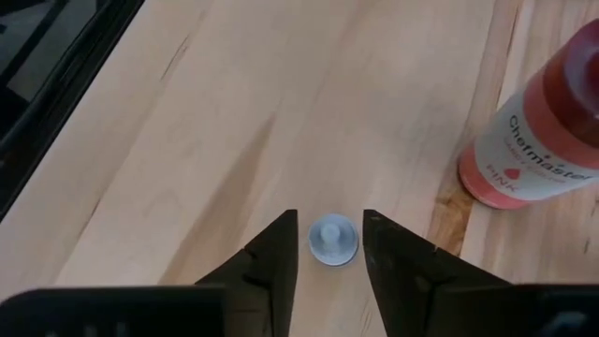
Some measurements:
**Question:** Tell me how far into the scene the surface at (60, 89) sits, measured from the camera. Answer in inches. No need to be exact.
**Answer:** Around 7 in

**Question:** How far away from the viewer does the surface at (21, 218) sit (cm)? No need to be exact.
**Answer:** Around 16 cm

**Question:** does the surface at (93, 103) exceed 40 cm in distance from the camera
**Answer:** No

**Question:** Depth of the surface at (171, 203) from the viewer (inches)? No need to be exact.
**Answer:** Around 6 in

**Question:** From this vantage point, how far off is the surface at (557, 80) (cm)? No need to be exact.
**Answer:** Around 7 cm

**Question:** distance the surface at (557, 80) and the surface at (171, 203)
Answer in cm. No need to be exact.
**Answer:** Around 16 cm

